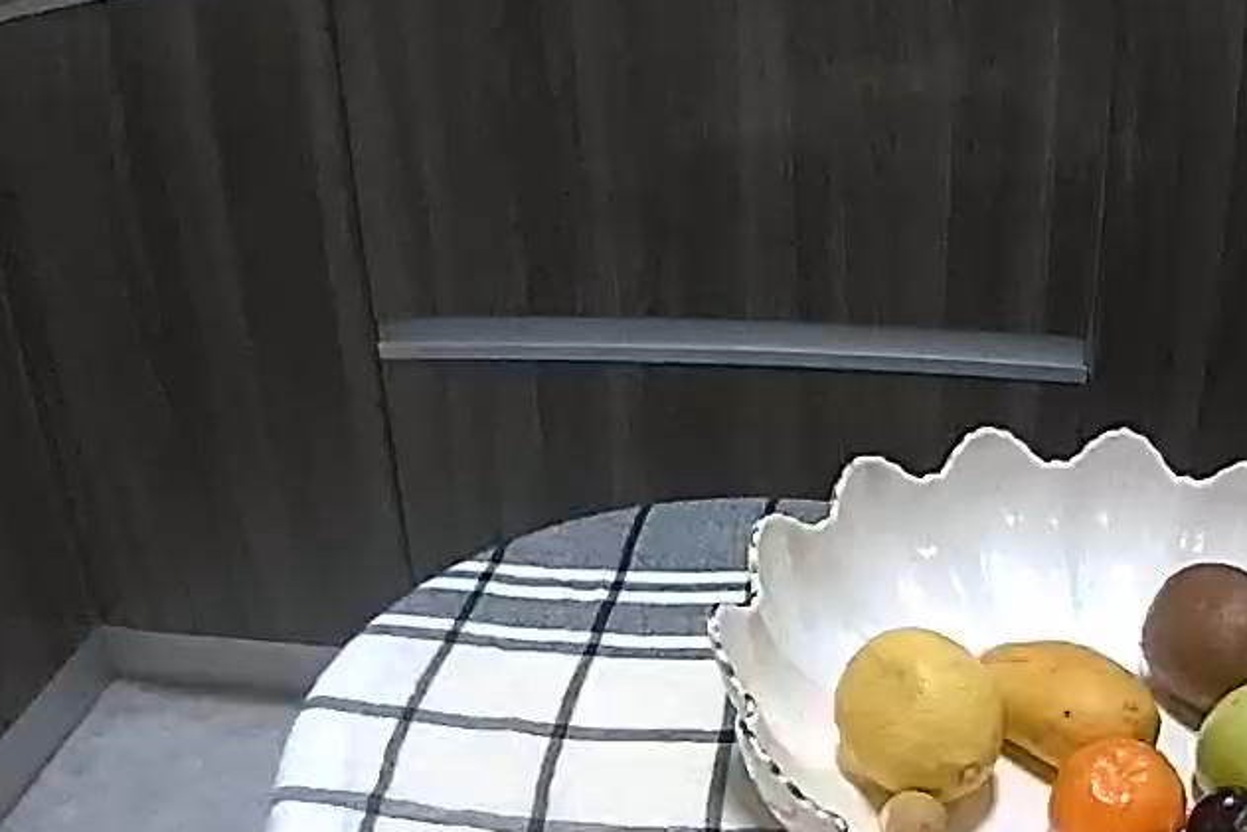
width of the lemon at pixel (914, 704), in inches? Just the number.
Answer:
2.3
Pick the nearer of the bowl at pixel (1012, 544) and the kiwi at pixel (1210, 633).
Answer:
kiwi
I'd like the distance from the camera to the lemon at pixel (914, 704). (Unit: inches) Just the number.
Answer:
15.1
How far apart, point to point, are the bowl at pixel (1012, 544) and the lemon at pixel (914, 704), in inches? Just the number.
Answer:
5.8
